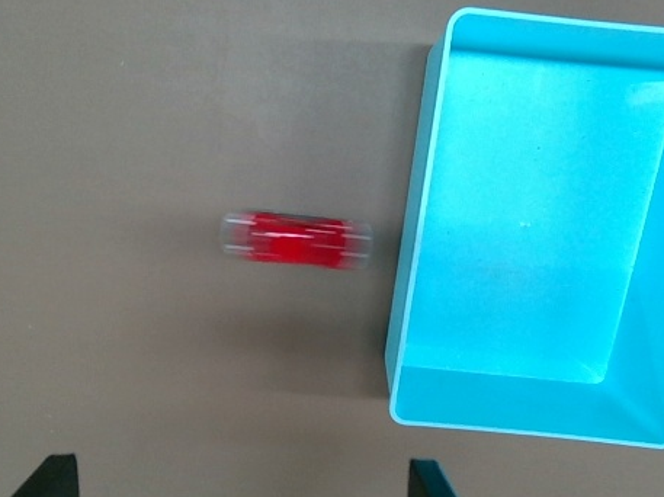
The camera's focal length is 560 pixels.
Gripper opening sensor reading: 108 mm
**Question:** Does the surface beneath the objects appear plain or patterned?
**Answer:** Plain

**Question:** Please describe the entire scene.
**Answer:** An open, empty blue bin stands on the right of a plain grey-brown surface, extending beyond the edge of the view. To its left is a slightly blurred red cylindrical object with transparent ends. The dark tips of the gripper are visible along the bottom edge of the image.

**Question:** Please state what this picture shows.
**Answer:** The picture shows a red cylindrical object with clear ends beside an open blue bin on a grey-brown surface.

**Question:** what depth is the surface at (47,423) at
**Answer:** ~0.550 m

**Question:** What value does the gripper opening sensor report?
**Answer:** 108 mm

